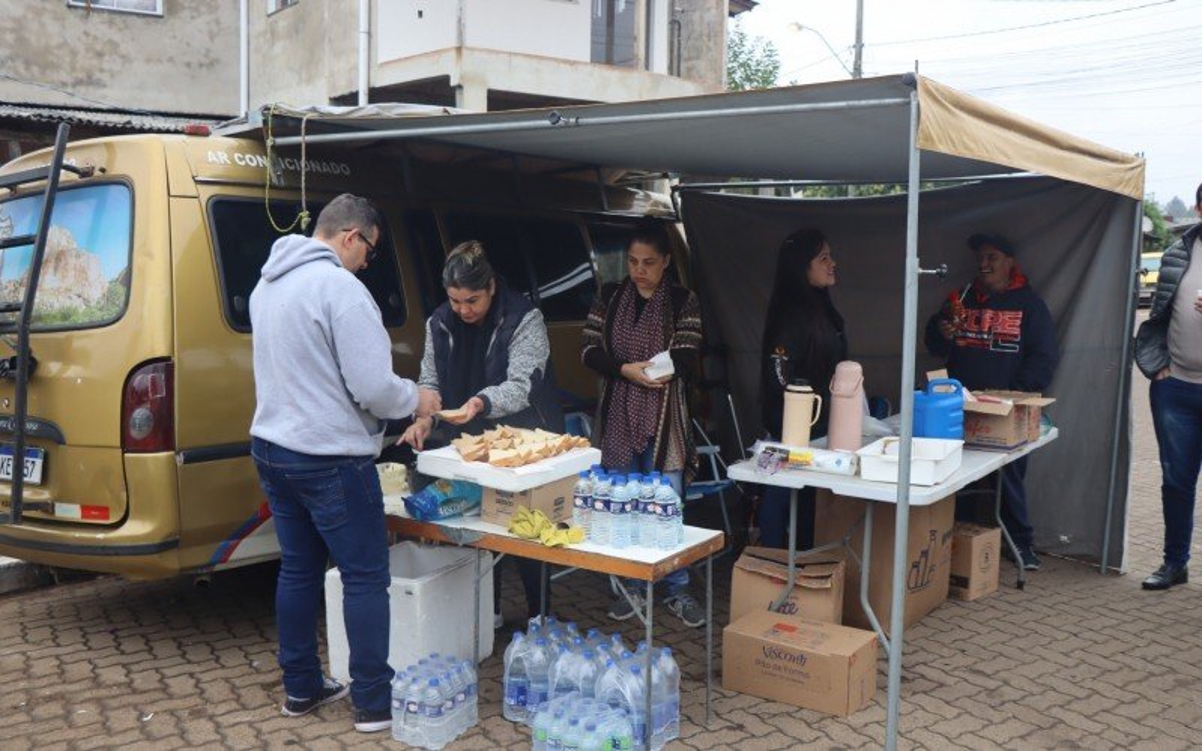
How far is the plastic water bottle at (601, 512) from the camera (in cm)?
338.7
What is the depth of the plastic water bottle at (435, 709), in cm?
341.6
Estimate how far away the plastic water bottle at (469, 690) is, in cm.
364.5
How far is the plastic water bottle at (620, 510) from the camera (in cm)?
334.2
